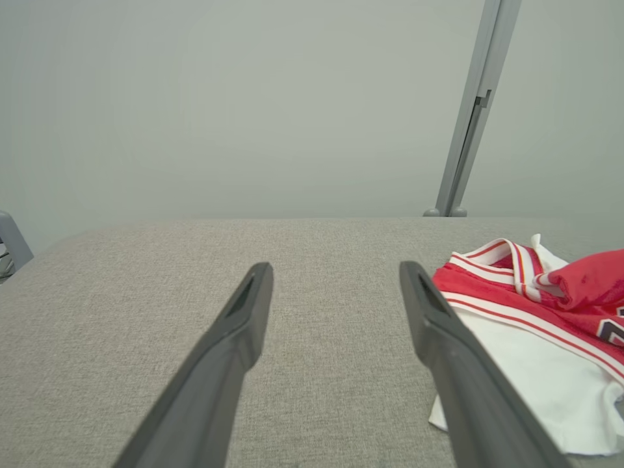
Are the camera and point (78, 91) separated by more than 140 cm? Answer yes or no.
No
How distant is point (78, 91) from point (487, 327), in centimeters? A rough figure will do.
74 cm
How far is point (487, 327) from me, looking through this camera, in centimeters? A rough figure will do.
23 cm
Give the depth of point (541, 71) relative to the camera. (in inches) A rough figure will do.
23 in
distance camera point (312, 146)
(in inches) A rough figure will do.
26 in
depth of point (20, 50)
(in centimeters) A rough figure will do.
57 cm
